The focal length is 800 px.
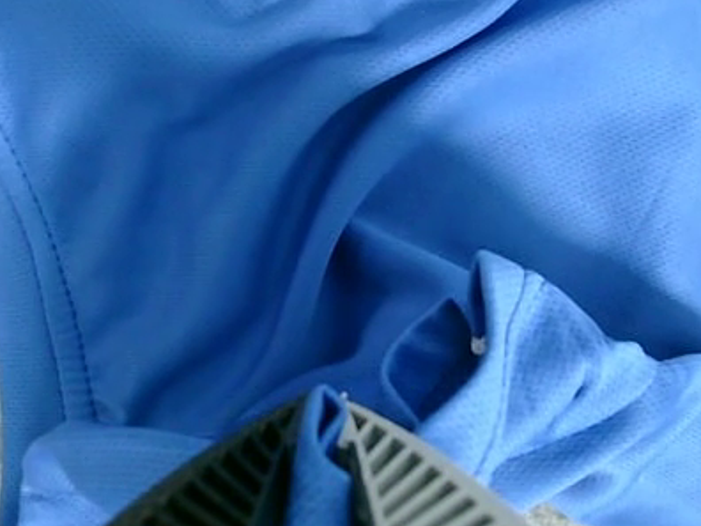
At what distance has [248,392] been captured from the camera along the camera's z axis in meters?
0.19

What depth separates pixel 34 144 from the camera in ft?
0.61

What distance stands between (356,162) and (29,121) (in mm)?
76

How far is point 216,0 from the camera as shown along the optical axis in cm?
18.0

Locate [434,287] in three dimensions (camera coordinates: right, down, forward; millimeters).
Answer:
(19, 5, 177)

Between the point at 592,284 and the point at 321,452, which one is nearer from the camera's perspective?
the point at 321,452

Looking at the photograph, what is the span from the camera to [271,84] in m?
0.18

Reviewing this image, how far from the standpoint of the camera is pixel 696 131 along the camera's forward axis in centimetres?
19.0

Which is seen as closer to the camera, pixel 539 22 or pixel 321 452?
pixel 321 452

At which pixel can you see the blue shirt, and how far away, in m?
[496,142], 0.189 m

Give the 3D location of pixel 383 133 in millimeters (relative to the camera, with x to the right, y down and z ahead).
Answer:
(8, -30, 186)

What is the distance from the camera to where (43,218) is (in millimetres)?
191

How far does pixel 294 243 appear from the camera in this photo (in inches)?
7.57

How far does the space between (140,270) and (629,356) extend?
0.12m

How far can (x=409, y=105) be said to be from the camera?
0.18 metres

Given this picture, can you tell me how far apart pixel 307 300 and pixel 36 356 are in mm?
69

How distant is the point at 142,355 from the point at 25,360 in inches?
1.15
